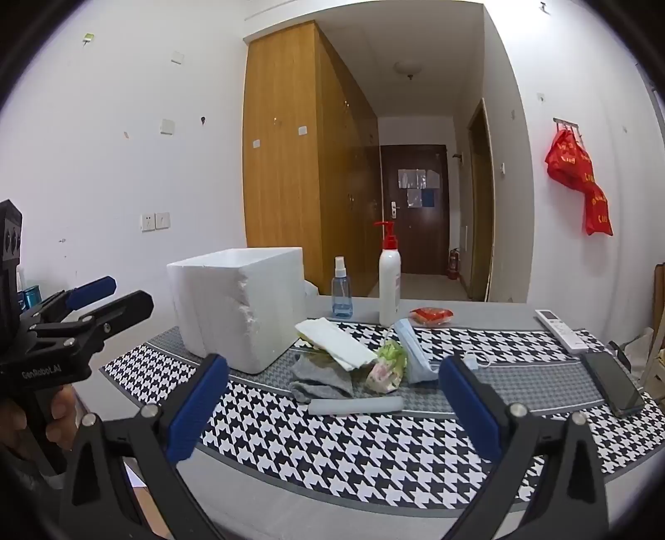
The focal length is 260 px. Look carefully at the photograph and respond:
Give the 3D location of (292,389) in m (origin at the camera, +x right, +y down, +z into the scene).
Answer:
(-0.048, 0.129, 0.286)

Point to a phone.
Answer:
[615, 382]

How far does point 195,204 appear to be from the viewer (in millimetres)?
1271

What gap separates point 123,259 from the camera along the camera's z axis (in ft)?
2.857

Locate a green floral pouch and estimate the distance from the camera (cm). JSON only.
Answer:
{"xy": [387, 366], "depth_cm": 30.8}

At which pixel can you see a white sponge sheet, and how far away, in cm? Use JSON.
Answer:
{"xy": [337, 343], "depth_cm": 34.0}

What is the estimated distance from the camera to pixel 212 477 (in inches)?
6.56

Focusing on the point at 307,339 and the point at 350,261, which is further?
the point at 350,261

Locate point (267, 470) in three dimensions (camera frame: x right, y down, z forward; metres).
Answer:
(-0.061, 0.176, 0.184)

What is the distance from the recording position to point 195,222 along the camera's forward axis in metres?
1.293

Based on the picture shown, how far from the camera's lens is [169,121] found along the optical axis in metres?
0.964

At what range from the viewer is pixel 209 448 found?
0.202 m

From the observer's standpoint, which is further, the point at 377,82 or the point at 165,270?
the point at 377,82

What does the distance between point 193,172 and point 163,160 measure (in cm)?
22.6

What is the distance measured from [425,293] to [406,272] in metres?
1.047

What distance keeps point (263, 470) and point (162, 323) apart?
1241 mm

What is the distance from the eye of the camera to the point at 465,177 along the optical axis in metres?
2.772

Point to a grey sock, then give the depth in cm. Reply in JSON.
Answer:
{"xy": [320, 380], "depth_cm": 30.0}

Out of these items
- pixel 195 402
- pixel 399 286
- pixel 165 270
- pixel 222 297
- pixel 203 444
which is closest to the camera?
pixel 195 402

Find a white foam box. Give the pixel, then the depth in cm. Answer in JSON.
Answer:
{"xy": [237, 308], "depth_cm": 32.1}

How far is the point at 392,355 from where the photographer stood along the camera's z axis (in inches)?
12.76

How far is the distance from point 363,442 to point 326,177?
161.7cm

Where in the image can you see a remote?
[559,330]
